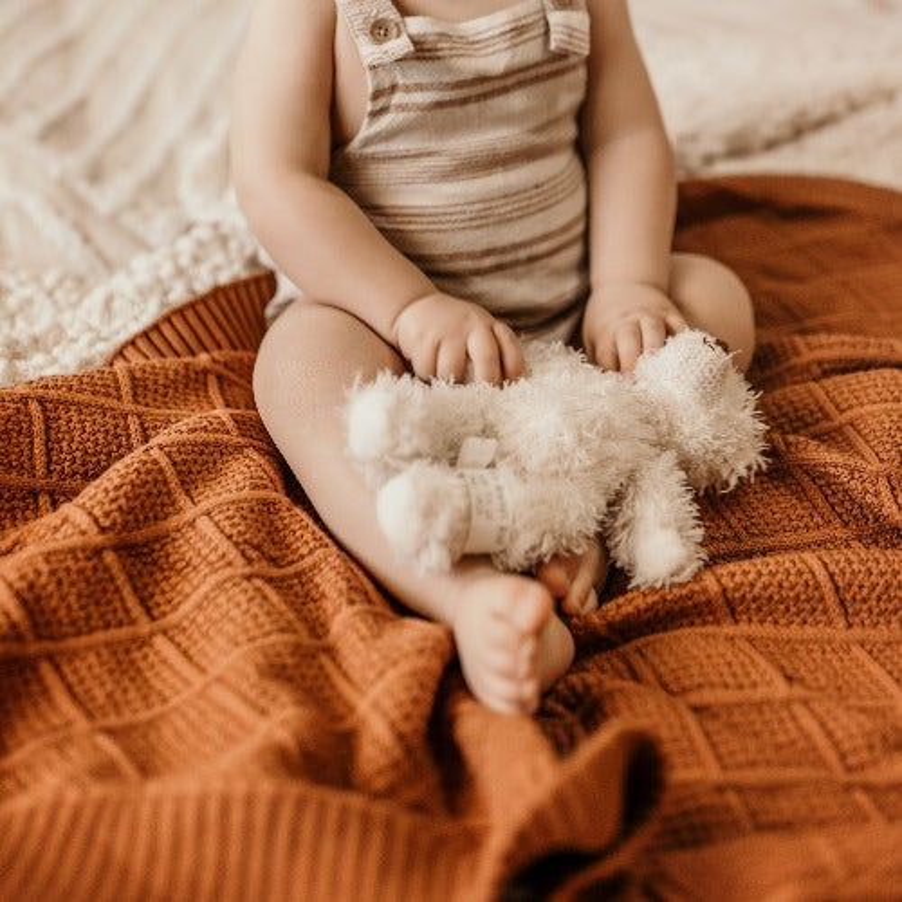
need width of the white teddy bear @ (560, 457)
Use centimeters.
That'd be about 12.0 cm.
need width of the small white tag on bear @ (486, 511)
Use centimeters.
That'd be about 2.2 cm.
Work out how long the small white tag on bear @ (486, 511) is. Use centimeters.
Best guess, 4.7 cm.
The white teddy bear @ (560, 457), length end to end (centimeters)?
23.3 cm end to end.
